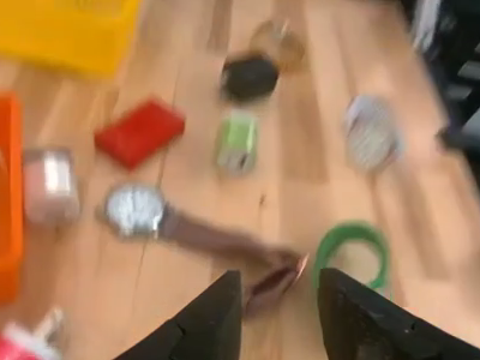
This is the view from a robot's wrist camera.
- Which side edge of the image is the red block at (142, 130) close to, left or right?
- left
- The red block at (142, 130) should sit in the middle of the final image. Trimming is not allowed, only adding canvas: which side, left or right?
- left
